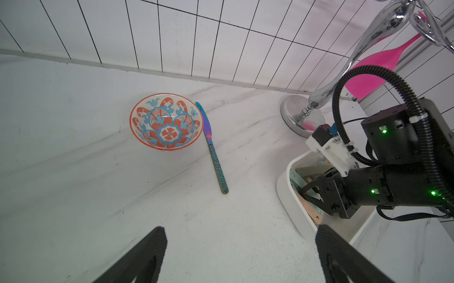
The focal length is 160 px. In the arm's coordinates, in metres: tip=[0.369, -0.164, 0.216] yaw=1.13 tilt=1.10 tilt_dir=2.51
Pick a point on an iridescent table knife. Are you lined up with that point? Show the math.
Iridescent table knife: pixel (212, 146)
Spot straight below the gripper: (192, 248)
Gap right in the picture ≈ 0.017 m
Gap up in the picture ≈ 0.175 m
Picture right, in the arm's axes = (cos(yaw), sin(yaw)) = (cos(1.13), sin(1.13)) = (0.427, 0.904)
Picture up, in the arm's axes = (-sin(yaw), cos(yaw)) = (-0.904, 0.427)
Move = gap right × picture right + gap up × picture up = 0.017 × (0.427, 0.904) + 0.175 × (-0.904, 0.427) = (-0.151, 0.090) m
Goal = tip + move = (0.369, -0.164) + (-0.151, 0.090) = (0.218, -0.074) m
Distance to move = √((-0.151)² + 0.090²) = 0.176 m
Lined up (within 0.02 m)? 0.176 ≥ 0.02, so no
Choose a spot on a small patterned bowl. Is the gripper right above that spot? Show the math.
Small patterned bowl: pixel (167, 120)
Spot straight below the gripper: (192, 248)
Gap right in the picture ≈ -0.083 m
Gap up in the picture ≈ 0.212 m
Picture right, in the arm's axes = (cos(yaw), sin(yaw)) = (cos(1.13), sin(1.13)) = (0.427, 0.904)
Picture up, in the arm's axes = (-sin(yaw), cos(yaw)) = (-0.904, 0.427)
Move = gap right × picture right + gap up × picture up = -0.083 × (0.427, 0.904) + 0.212 × (-0.904, 0.427) = (-0.227, 0.015) m
Goal = tip + move = (0.369, -0.164) + (-0.227, 0.015) = (0.142, -0.149) m
Distance to move = √((-0.227)² + 0.015²) = 0.227 m
Lined up (within 0.02 m)? 0.227 ≥ 0.02, so no
